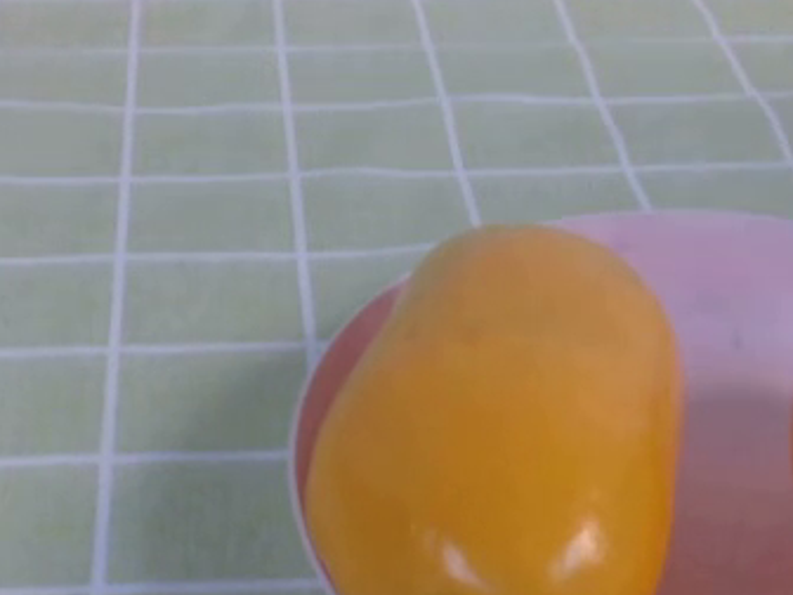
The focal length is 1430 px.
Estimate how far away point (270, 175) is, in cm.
40.5
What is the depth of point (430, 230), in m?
0.39
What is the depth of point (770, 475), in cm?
31.0
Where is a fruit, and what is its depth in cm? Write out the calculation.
Location: (489, 492)
Edge pixels: (328, 415), (673, 497)
Apparent size = √((673 - 328)² + (497 - 415)²) = 355 px
Real size ≈ 6.1 cm
Depth = focal length × real size / apparent size = 1430 × 6.1 / 355 = 24.6 cm
